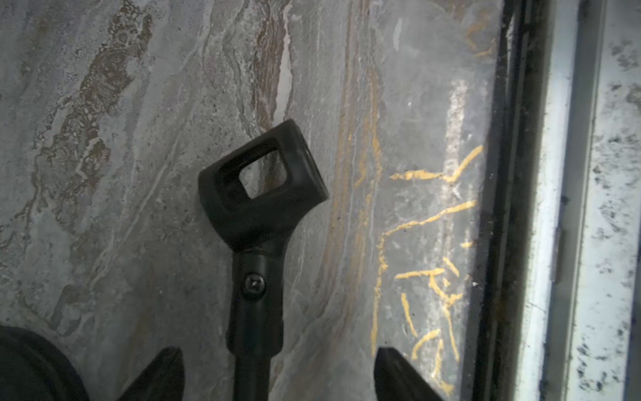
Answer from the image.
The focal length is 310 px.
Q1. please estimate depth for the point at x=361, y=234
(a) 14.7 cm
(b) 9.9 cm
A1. a

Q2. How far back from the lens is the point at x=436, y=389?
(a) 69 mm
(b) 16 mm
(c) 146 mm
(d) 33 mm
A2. c

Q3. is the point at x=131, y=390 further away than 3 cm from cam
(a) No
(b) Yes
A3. b

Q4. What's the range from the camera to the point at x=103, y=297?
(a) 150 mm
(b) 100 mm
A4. a

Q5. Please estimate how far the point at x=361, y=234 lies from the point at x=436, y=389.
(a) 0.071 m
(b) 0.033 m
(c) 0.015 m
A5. a

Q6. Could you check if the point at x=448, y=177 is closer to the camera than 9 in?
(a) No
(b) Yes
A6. b

